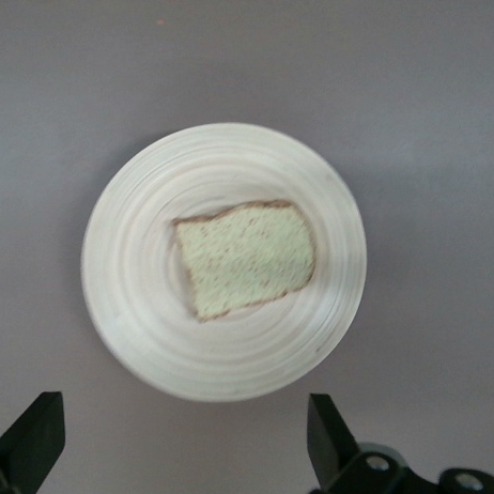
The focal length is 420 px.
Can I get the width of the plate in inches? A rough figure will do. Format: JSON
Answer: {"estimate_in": 12}
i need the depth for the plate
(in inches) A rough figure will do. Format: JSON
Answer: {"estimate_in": 17}
